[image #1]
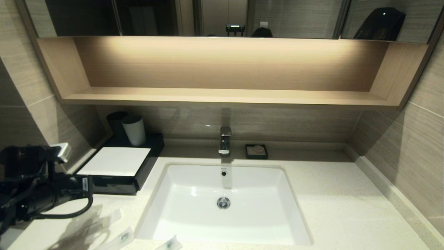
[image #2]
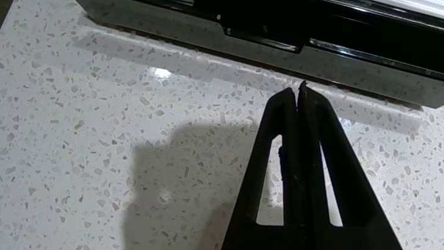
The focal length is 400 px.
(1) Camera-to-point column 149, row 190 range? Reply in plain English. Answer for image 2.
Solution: Close to 23.3 centimetres.
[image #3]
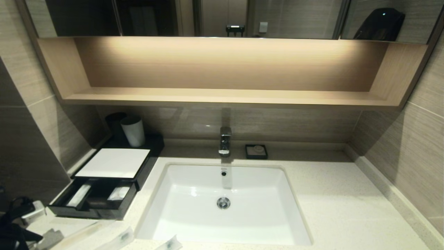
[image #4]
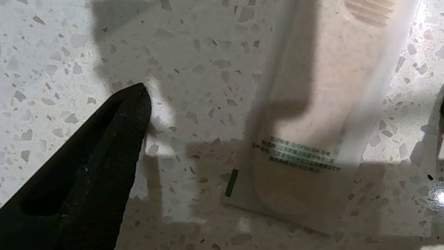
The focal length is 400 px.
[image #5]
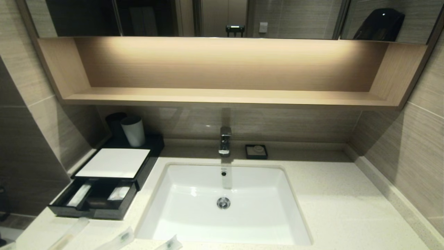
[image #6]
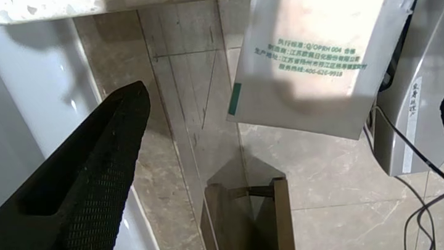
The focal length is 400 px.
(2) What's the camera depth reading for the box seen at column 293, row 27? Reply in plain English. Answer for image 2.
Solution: I'd say 20.6 centimetres.
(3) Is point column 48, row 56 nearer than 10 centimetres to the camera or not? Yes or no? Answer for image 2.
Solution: no
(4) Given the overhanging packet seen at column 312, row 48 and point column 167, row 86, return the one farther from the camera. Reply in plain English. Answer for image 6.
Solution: Point column 167, row 86.
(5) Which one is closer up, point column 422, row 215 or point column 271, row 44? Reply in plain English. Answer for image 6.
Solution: Point column 271, row 44 is closer.
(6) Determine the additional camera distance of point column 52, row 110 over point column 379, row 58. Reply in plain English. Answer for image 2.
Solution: Something like 6.2 centimetres.
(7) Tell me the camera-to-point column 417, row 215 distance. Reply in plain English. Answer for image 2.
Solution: Close to 21.8 centimetres.
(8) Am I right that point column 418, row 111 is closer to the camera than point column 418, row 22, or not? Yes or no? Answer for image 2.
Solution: no
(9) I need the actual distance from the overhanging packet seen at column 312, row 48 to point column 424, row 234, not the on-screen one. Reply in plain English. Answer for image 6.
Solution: Just about 138.0 centimetres.
